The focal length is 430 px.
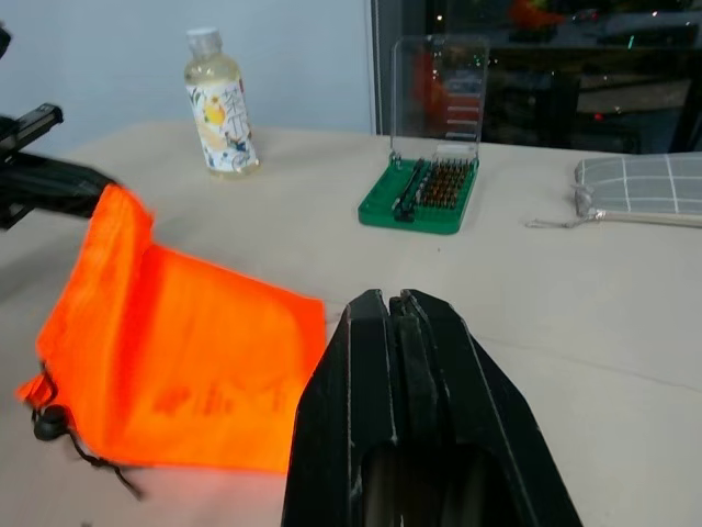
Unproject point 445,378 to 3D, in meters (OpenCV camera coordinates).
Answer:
(0.015, 0.017, 0.064)

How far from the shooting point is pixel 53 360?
0.769 feet

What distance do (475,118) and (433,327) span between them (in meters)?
0.44

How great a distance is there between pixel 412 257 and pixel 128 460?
0.867 feet

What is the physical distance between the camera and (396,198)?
0.44 meters

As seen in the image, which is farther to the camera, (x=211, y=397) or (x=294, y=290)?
(x=294, y=290)

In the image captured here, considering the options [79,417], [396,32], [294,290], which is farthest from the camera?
[396,32]

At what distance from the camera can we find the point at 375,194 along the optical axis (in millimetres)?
463

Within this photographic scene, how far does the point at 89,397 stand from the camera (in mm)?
225

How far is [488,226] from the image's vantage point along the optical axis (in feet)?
1.38

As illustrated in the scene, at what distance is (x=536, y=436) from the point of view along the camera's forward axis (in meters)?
0.06

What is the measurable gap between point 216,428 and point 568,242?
0.33 metres

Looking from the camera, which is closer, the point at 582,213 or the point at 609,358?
the point at 609,358

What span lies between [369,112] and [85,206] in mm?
608

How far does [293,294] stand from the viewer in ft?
0.99

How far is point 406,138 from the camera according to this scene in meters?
0.50

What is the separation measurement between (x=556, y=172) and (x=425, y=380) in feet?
1.65

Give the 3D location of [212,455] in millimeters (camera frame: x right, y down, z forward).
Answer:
(-71, 102, 230)

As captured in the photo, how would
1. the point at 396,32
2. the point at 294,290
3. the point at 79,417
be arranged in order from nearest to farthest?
the point at 79,417 → the point at 294,290 → the point at 396,32

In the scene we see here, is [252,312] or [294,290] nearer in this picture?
[252,312]

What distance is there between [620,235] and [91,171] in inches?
16.74

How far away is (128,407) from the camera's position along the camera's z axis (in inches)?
9.06

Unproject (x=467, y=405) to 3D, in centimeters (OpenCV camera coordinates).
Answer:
(1.7, 2.0, 6.1)
